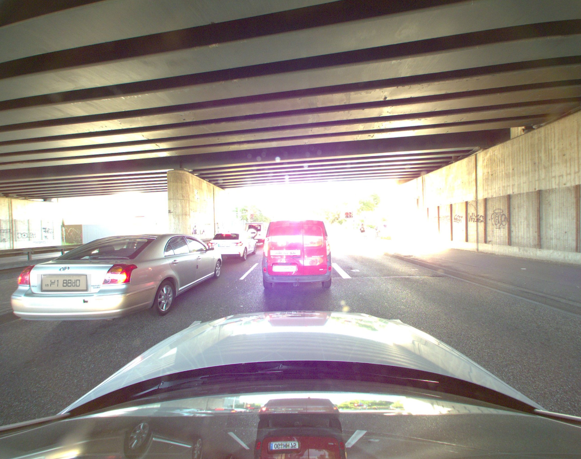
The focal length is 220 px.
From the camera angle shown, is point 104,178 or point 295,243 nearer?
point 295,243

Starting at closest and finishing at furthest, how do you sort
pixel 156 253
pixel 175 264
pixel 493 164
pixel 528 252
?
pixel 156 253, pixel 175 264, pixel 528 252, pixel 493 164

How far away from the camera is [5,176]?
606 inches

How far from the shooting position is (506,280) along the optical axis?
17.7 ft

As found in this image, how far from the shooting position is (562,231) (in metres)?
6.95

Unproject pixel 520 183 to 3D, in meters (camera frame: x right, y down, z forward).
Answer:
(8.52, -1.67, 8.19)

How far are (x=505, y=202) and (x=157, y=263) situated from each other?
1217 centimetres

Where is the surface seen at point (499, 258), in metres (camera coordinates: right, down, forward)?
(7.72, 1.12, 8.19)

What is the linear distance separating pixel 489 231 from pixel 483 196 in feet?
5.24

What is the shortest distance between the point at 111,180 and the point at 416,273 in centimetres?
2044

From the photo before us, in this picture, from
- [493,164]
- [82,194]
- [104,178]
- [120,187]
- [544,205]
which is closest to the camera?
[544,205]

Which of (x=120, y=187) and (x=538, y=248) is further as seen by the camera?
(x=120, y=187)

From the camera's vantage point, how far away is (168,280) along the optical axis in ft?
13.3

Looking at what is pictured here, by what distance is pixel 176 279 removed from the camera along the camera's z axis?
170 inches

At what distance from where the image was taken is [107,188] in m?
18.7

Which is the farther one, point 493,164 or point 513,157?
point 493,164

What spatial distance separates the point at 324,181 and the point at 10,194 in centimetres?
2894

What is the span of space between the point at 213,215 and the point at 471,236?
16.1 metres

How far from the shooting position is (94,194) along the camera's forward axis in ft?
69.5

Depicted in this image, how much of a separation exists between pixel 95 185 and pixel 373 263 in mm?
21977

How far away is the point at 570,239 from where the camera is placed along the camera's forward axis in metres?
6.77

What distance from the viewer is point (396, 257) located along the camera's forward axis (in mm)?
10570

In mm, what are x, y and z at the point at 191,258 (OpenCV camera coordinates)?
(-2313, 665, 4898)
